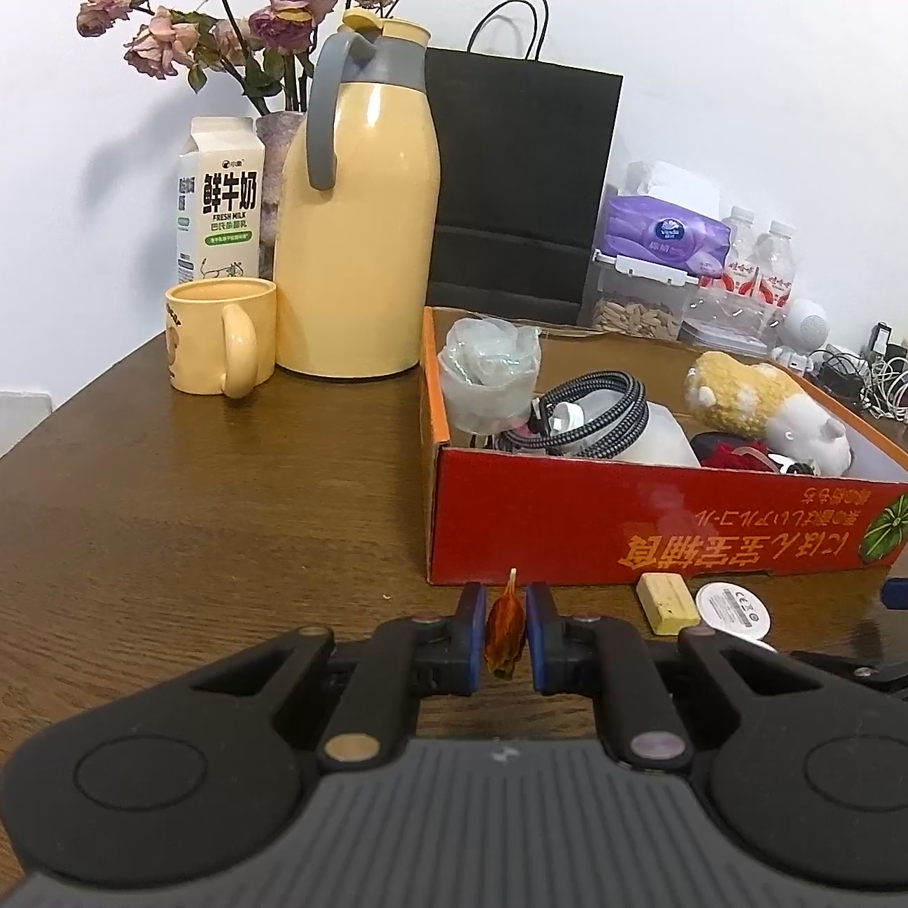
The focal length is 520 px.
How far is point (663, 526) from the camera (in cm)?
22.6
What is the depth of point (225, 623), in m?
0.185
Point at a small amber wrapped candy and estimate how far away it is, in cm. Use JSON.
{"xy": [503, 625], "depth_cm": 13.0}
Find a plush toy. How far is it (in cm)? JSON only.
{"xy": [762, 409], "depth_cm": 34.3}
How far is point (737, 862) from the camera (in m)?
0.037
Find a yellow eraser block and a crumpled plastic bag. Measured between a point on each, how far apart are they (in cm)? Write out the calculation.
Yellow eraser block: pixel (663, 602), depth ≈ 22.2 cm
Crumpled plastic bag: pixel (485, 367), depth ≈ 25.9 cm
Offset across the image ≈ 13.7 cm
Depth offset = 25.9 − 22.2 = 3.7 cm
Total distance = √(offset across the image² + depth offset²) = √(13.7² + 3.7²) = 14.2 cm
